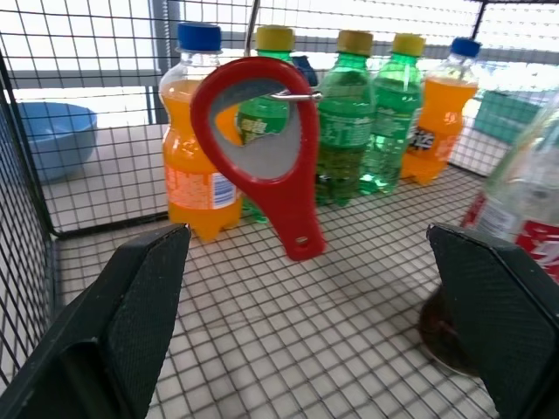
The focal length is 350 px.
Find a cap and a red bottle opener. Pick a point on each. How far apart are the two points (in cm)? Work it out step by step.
Cap: pixel (196, 35), depth: about 22.2 cm
Red bottle opener: pixel (272, 168), depth: about 14.8 cm
Gap in the image plane: about 10.8 cm
Depth gap = 22.2 - 14.8 = 7.4 cm
Distance = sqrt(gap in the image plane^2 + depth gap^2) = sqrt(10.8^2 + 7.4^2) = 13.1 cm
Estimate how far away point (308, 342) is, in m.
0.214
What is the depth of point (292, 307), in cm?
23.7
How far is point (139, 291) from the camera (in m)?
0.067
